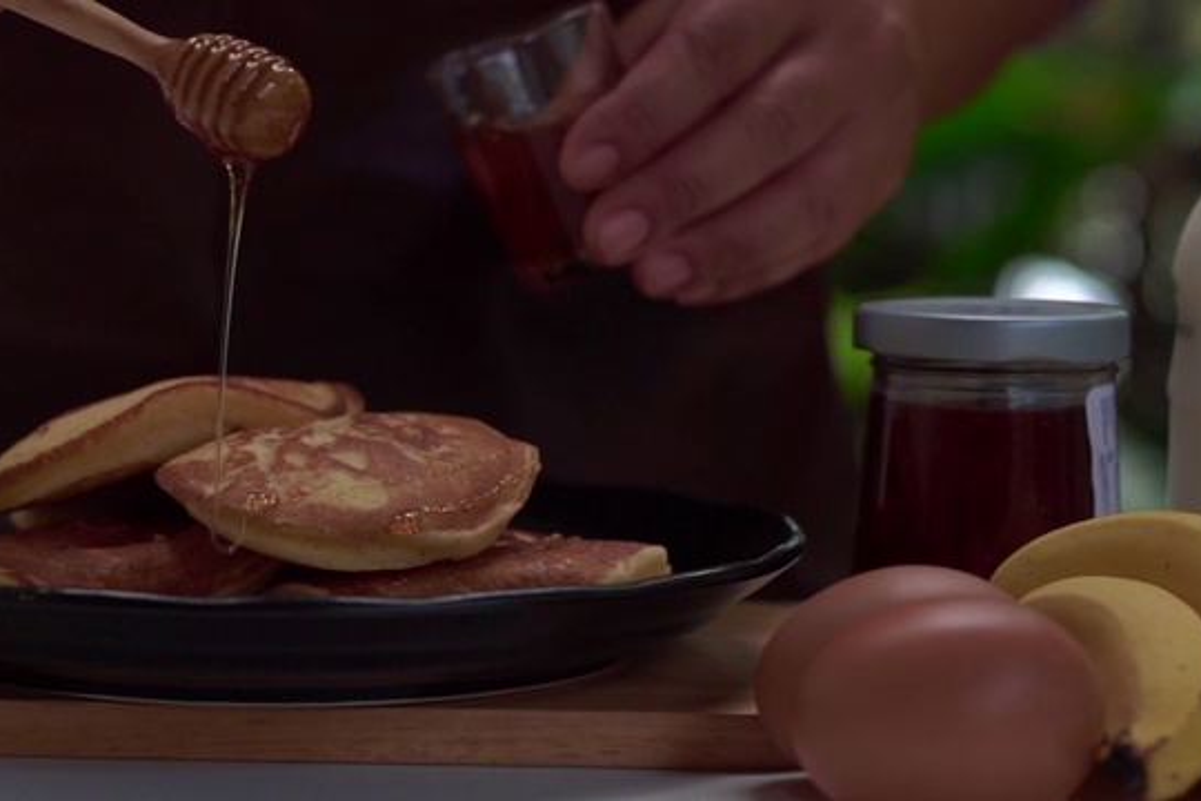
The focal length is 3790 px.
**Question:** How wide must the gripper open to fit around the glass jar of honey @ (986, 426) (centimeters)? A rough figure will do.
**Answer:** 7 centimeters

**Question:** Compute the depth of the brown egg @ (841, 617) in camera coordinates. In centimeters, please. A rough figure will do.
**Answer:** I'd say 76 centimeters.

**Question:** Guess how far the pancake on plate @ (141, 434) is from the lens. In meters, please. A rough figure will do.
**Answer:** That's 0.84 meters.

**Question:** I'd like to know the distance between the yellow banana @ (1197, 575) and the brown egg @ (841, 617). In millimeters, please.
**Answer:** roughly 77 millimeters

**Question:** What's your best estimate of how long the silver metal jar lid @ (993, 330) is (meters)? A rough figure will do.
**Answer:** 0.06 meters.

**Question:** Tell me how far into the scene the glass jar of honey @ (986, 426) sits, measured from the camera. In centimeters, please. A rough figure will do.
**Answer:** Somewhere near 85 centimeters.

